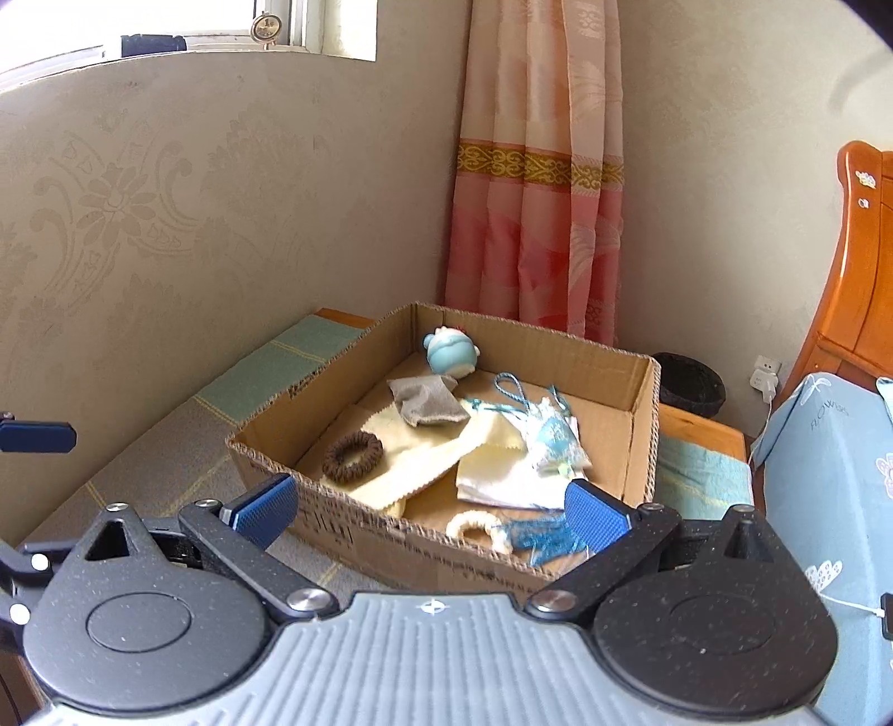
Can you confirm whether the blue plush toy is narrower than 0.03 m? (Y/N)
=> N
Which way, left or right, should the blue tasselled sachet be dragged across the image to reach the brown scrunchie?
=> left
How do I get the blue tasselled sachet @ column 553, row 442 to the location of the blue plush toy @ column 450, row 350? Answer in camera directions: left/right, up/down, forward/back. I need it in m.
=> 0.073 m to the left, 0.073 m up, 0.086 m forward
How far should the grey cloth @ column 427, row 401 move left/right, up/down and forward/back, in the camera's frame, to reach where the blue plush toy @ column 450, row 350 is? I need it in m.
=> 0.020 m to the right, 0.044 m up, 0.052 m forward
